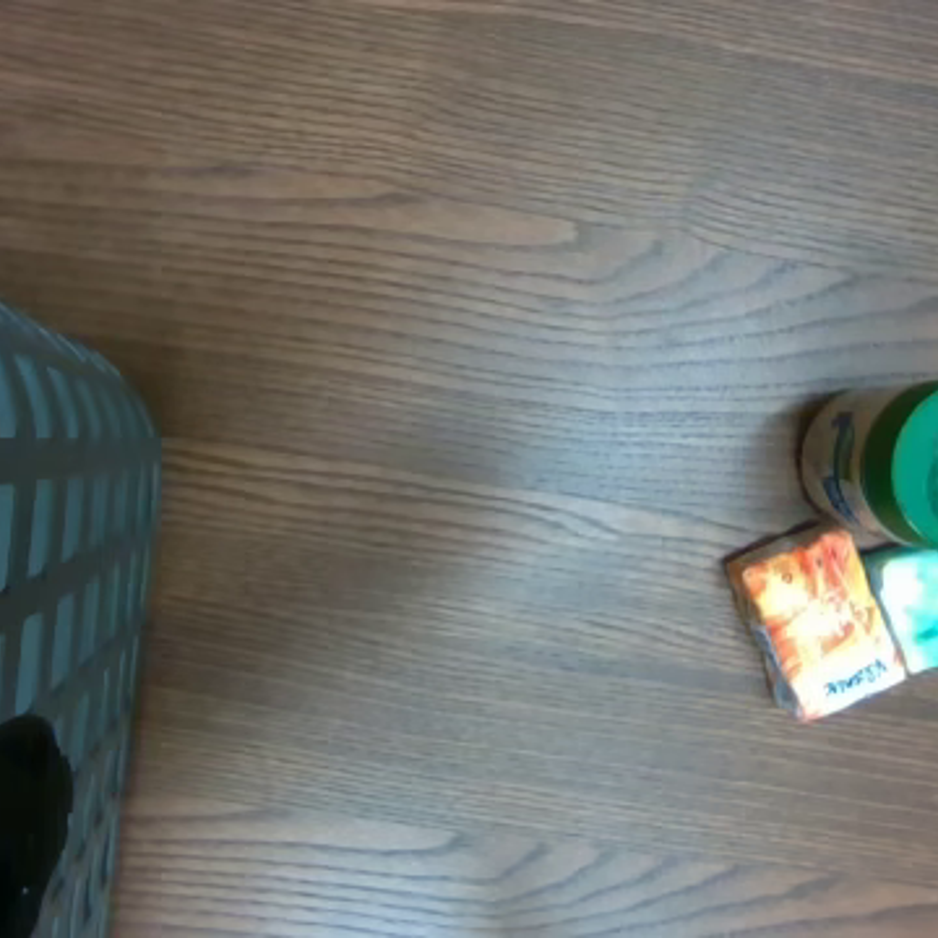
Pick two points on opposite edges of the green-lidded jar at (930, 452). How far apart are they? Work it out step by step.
Real size ≈ 6.1 cm
Edge pixels: (930, 381), (930, 545)
Size in pixels = 545 - 381 = 164 px
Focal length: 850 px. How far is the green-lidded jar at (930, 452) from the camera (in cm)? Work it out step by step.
Distance from the camera = focal length * real size / size in pixels = 850 * 6.1 / 164 = 31.6 cm
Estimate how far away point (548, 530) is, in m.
0.39
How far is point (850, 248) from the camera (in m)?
0.39
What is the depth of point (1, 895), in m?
0.09
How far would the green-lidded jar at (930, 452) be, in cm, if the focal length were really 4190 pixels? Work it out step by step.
Distance from the camera = focal length * real size / size in pixels = 4190 * 6.1 / 164 = 155.8 cm
